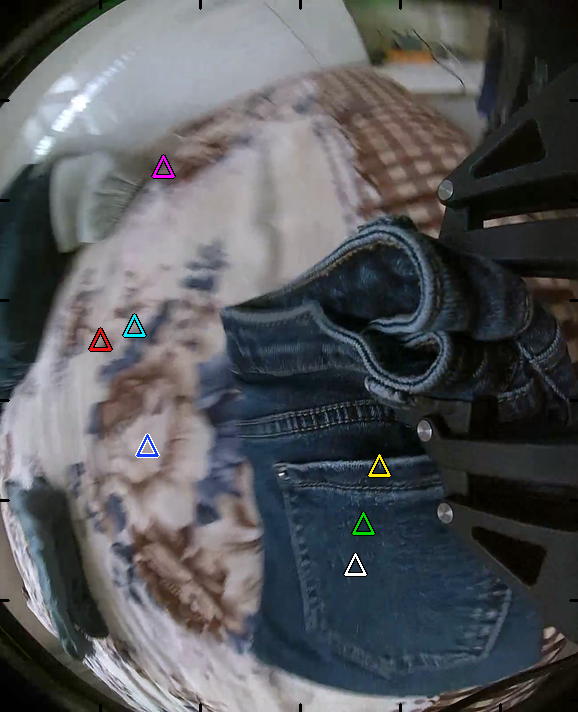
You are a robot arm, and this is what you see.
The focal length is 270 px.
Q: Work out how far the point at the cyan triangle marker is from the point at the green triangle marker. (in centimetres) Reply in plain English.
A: Roughly 29.2 centimetres in a straight line.
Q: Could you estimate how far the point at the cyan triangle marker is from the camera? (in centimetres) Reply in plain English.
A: 27.0 centimetres or so.
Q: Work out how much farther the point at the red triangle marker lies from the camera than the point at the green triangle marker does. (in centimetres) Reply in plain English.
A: 16.7 centimetres farther.
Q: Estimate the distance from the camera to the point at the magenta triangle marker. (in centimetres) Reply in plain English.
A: Roughly 38.8 centimetres.
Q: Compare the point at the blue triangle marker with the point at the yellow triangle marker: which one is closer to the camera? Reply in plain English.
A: The point at the yellow triangle marker is closer to the camera.
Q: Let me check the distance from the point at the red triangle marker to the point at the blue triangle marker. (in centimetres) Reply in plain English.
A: About 17.6 centimetres, straight-line.
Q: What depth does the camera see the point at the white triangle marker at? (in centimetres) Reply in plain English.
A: 12.3 centimetres from the camera.
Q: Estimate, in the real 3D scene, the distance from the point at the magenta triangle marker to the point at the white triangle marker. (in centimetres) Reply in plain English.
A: About 62.5 centimetres apart.
